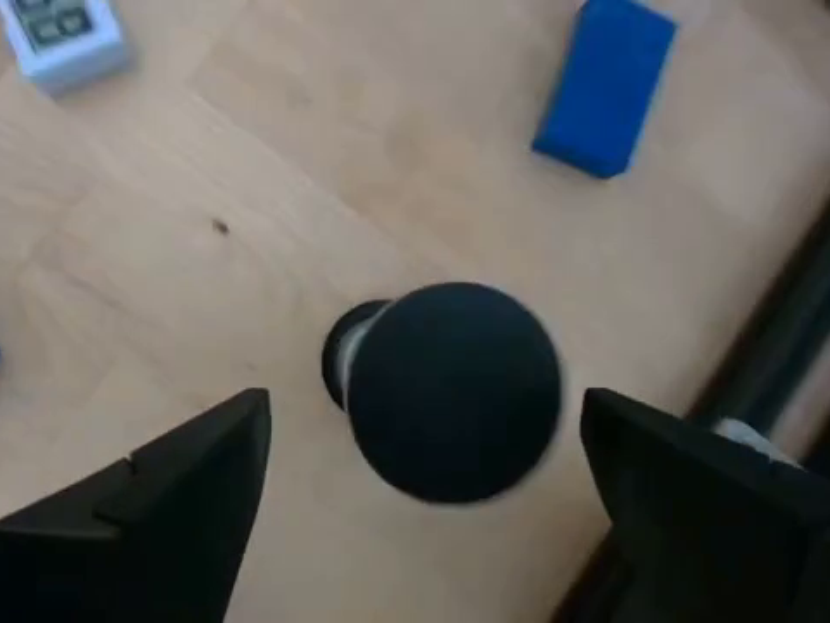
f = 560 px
Judging by the wrist camera, the tool tip reaches alignment with the digital thermometer seen at x=63, y=35 by moving up.
Measured from the fingertips, the small hourglass seen at x=453, y=390 is 0.5 inches away.
The approach-axis offset between the TCP and the digital thermometer seen at x=63, y=35 is 4.5 inches.
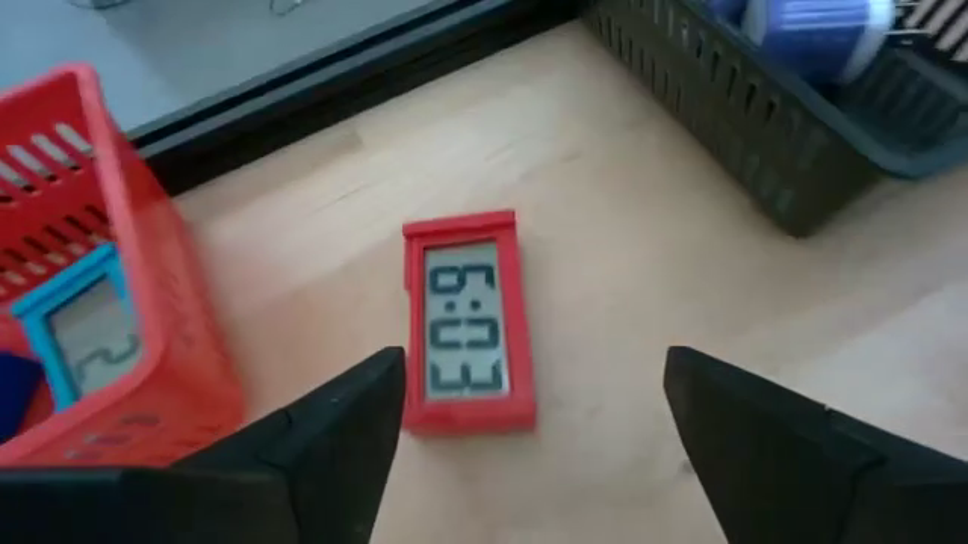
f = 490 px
Judging by the wrist camera, the tool tip reaches alignment with the red basket seen at x=91, y=227 by moving up.
Measured from the fingertips, the small red clock seen at x=471, y=321 is 1.2 inches away.
The approach-axis offset between the TCP and the red basket seen at x=91, y=227 is 2.4 inches.
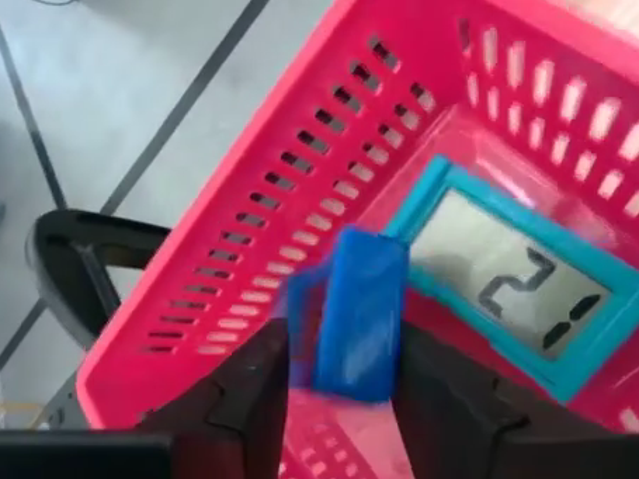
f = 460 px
Judging by the wrist camera, the tool tip reaches alignment with the teal-framed digital clock seen at x=528, y=277 by moving up.
Measured from the fingertips, the small blue block seen at x=357, y=318 is 0.7 inches away.
The approach-axis offset between the TCP and the red basket seen at x=259, y=263 is 1.2 inches.
